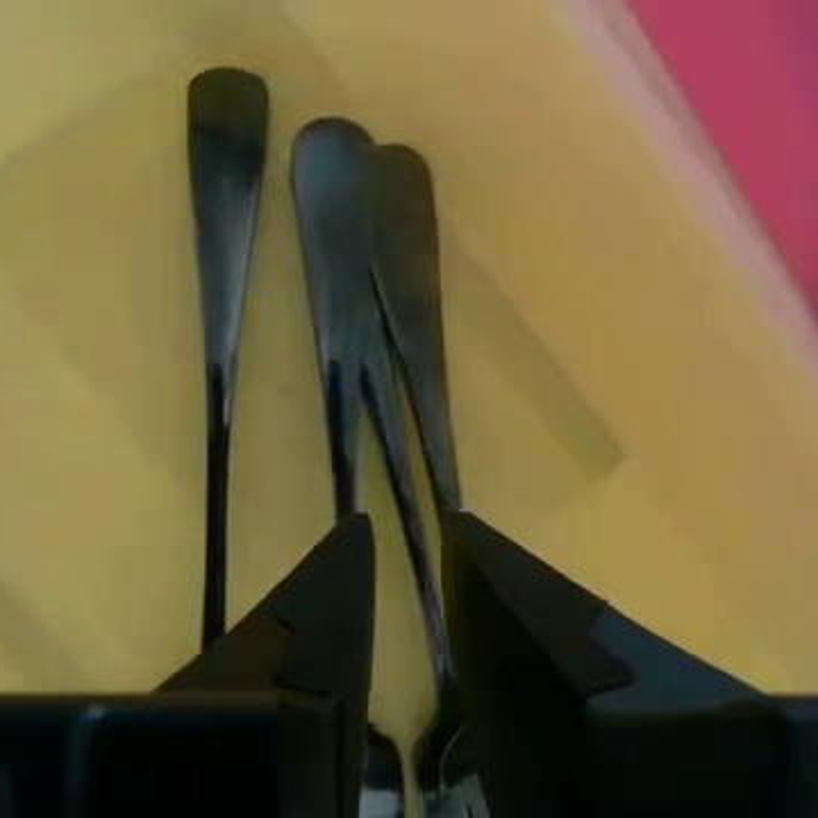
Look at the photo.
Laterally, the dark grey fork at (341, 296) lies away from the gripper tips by 0.011 m left.
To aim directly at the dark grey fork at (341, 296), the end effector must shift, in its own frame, up.
